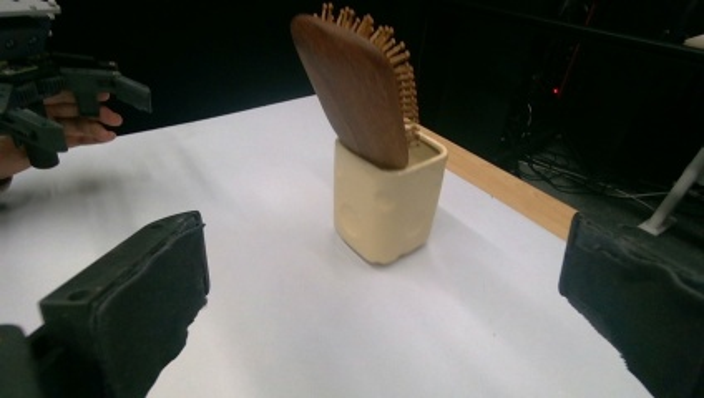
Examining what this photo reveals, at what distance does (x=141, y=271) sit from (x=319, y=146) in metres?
0.48

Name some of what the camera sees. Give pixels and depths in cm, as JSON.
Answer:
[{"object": "cup", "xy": [386, 201], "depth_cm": 30.0}, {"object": "hairbrush", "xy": [352, 88], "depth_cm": 22.2}]

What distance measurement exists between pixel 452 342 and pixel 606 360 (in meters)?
0.12

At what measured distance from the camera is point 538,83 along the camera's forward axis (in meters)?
1.75

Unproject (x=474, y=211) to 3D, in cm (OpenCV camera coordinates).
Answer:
(14.5, 1.5, 42.7)

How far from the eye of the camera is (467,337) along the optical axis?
294 mm

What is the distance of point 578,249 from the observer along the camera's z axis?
82mm

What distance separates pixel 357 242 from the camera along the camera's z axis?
348mm

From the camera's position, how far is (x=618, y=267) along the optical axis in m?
0.07

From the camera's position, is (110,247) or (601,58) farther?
(601,58)

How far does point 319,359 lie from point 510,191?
1.157 feet

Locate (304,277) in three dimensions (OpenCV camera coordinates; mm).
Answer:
(-44, 74, 337)

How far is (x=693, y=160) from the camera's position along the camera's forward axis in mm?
1235

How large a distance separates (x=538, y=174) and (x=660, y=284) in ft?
6.21

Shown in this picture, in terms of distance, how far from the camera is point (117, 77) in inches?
14.03

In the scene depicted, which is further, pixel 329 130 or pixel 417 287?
pixel 329 130

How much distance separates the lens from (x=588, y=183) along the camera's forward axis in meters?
1.64

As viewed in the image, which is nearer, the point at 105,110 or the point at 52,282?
the point at 52,282
